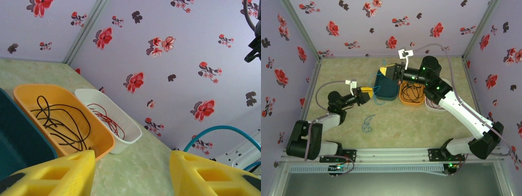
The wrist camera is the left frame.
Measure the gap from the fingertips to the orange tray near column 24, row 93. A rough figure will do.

about 37 cm

